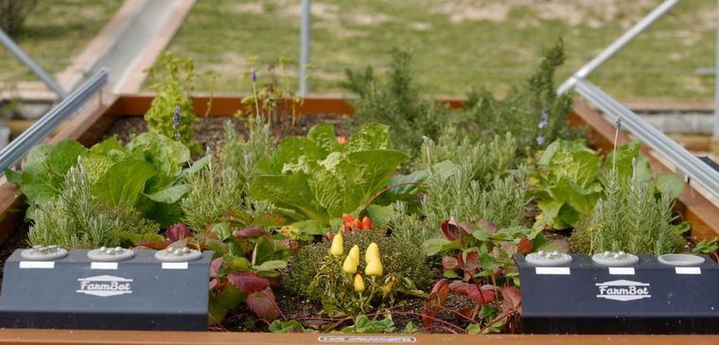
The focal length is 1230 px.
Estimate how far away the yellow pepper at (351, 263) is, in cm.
352.3
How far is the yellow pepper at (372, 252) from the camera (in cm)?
355.9
